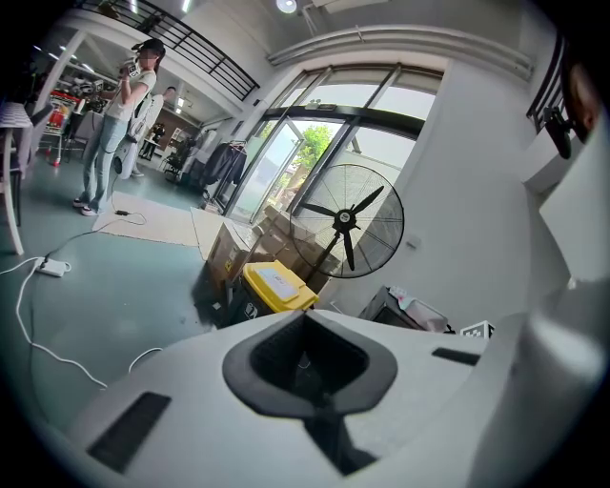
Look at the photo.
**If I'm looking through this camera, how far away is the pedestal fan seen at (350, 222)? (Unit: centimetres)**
It's 94.1 cm away.

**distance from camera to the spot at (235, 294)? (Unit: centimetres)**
Estimated at 75.9 cm.

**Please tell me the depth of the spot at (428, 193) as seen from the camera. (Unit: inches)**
Roughly 37.3 in.

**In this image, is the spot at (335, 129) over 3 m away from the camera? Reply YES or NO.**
NO

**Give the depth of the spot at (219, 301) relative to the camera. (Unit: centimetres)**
Its depth is about 101.6 cm.

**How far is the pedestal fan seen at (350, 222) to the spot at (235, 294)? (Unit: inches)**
Estimated: 33.5 in.

